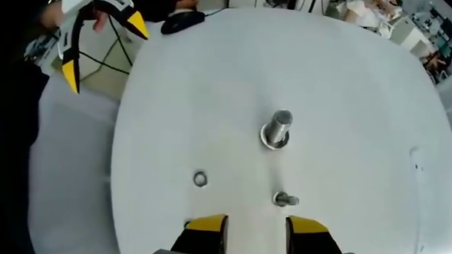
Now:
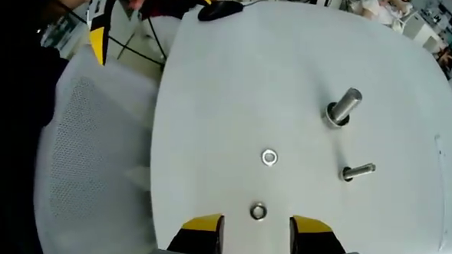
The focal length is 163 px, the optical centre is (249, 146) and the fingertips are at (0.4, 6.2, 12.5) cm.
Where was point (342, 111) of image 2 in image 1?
[276, 135]
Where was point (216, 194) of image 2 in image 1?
[157, 210]
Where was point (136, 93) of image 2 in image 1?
[100, 111]
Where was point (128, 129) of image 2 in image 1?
[94, 145]
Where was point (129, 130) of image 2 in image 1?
[94, 145]
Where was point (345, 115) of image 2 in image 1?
[280, 138]
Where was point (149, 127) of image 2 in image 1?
[110, 144]
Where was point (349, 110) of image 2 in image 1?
[281, 135]
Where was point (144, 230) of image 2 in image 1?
[108, 237]
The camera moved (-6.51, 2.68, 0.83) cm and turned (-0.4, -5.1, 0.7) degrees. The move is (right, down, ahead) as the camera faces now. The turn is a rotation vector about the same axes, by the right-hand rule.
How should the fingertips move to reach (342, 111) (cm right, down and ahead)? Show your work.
Same point in image 1: (276, 135)
Lens distortion: too large to triangulate
Depth ~ 16.4 cm
Right of the camera ~ 10.8 cm
Down from the camera ~ -4.1 cm
Offset = (right, down, depth) - fingertips = (10.8, -4.1, 16.4) - (0.4, 6.2, 12.5) = (10.4, -10.3, 3.9) cm
Would closing now pinch that exact spot? no
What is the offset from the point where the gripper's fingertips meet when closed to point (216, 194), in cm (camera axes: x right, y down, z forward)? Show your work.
Same point in image 1: (157, 210)
Lens distortion: too large to triangulate
Depth ~ 17.8 cm
Right of the camera ~ -3.7 cm
Down from the camera ~ 5.4 cm
Offset = (right, down, depth) - fingertips = (-3.7, 5.4, 17.8) - (0.4, 6.2, 12.5) = (-4.1, -0.8, 5.3) cm
Would closing now pinch that exact spot? no
